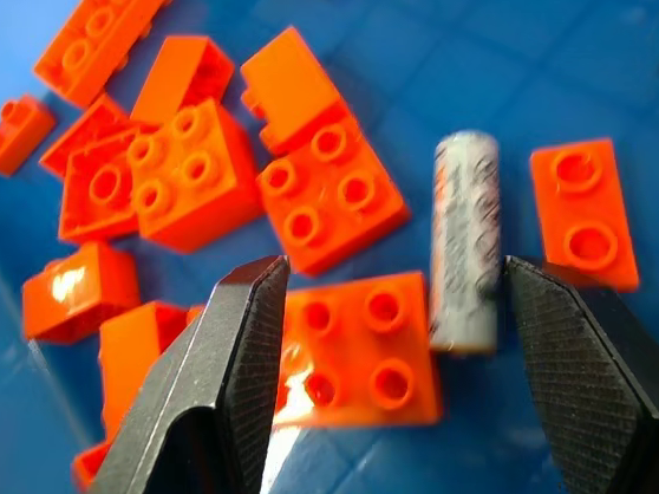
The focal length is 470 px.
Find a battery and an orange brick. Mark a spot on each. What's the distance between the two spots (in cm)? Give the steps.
Battery: at (467, 160), depth ≈ 10.4 cm
Orange brick: at (576, 182), depth ≈ 10.0 cm
Offset in the image plane ≈ 2.3 cm
Depth offset = 10.4 - 10.0 = 0.4 cm
Total distance = √(offset in the image plane² + depth offset²) = √(2.3² + 0.4²) = 2.3 cm
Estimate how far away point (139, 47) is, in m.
0.18
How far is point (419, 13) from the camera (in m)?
0.14
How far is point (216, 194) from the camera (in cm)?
12.2
